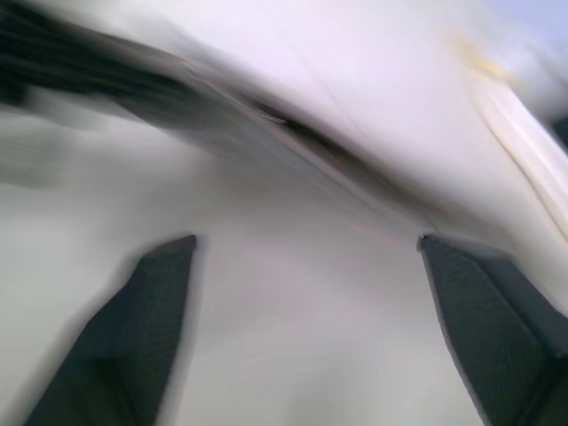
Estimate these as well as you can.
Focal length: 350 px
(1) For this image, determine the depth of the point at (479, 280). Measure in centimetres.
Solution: Around 7.1 cm.
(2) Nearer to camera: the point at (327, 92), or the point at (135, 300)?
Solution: The point at (135, 300).
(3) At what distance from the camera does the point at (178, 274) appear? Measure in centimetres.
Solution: Around 7.9 cm.
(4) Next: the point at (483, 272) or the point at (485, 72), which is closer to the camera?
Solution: The point at (483, 272).
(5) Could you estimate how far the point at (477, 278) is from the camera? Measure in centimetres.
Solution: Around 7.2 cm.
